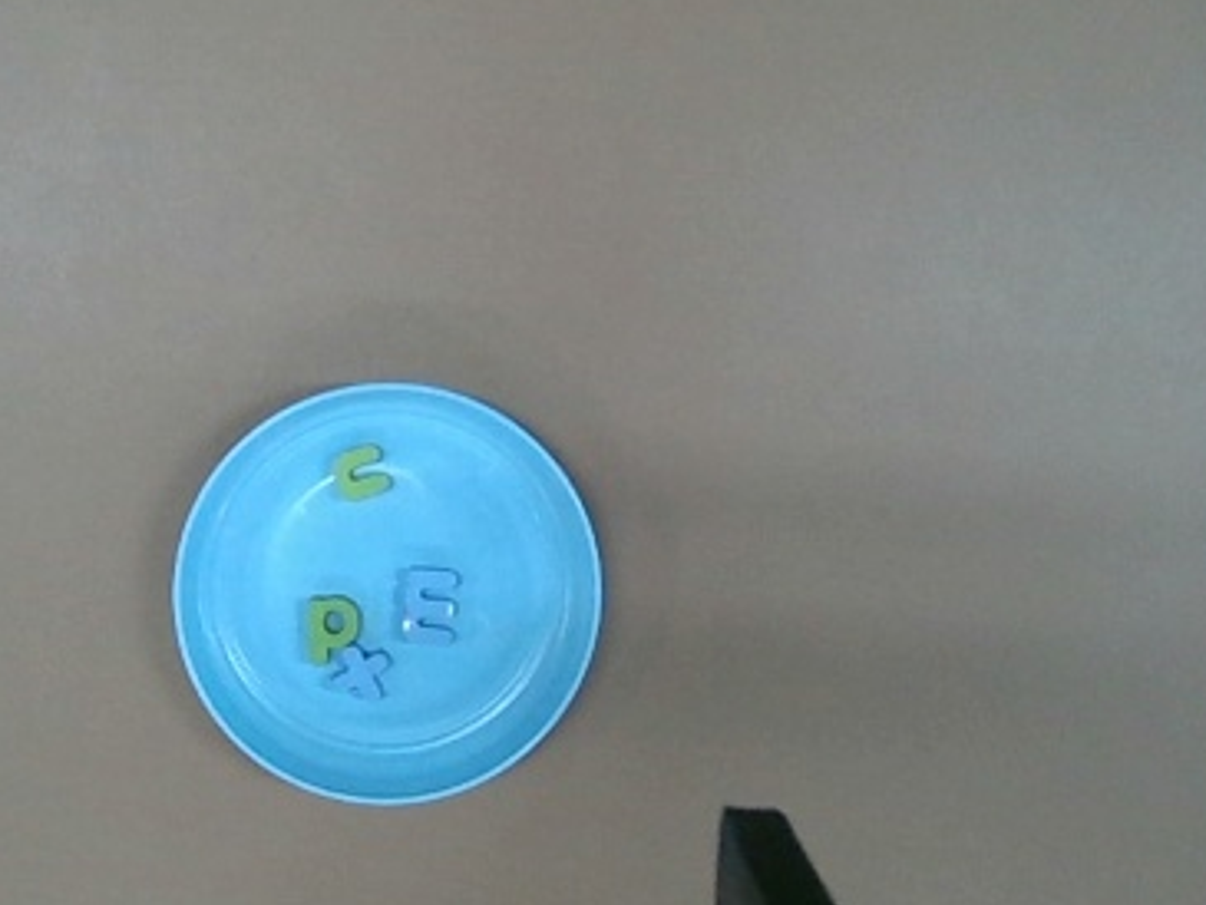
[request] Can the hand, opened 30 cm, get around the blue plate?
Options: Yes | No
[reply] Yes
